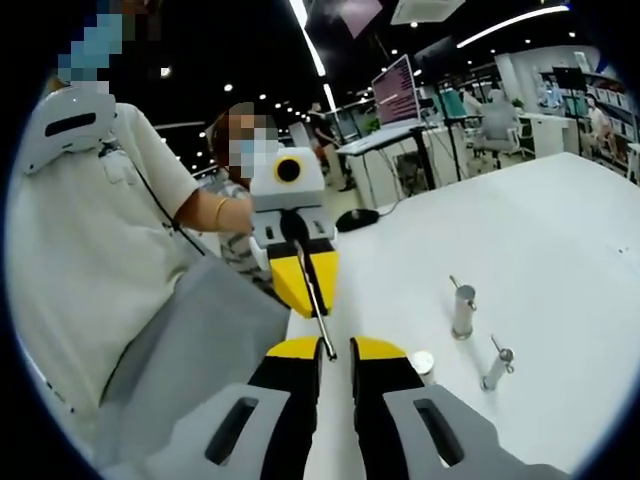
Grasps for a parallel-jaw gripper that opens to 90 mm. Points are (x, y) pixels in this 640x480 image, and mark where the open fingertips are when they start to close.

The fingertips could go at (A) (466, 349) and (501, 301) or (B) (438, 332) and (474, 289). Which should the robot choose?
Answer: B

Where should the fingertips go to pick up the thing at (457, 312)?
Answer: [[445, 331], [482, 298]]

